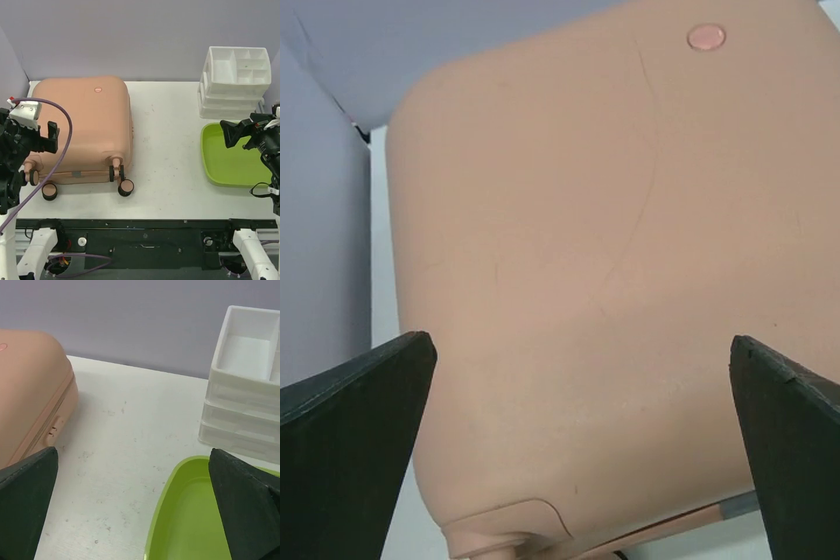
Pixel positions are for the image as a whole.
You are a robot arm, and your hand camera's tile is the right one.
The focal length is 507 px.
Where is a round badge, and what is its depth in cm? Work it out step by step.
Pixel: (707, 36)
Edges: (687, 37), (724, 37)
Size in the image = 724 − 687 = 37 px
Physical size ≈ 2.6 cm
Depth = focal length × physical size / size in the image = 507 × 2.6 / 37 = 35.6 cm
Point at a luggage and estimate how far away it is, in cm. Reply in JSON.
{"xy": [665, 270], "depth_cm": 29.0}
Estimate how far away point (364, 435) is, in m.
0.106
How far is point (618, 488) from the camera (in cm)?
26.2
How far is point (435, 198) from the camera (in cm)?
34.3
